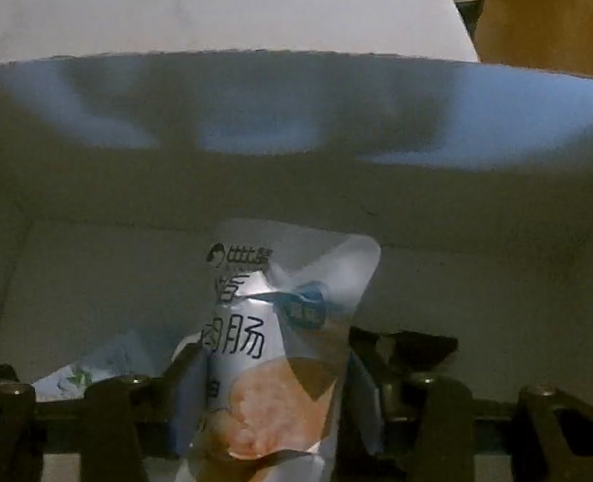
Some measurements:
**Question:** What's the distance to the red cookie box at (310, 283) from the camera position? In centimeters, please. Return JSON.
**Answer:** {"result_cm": null}

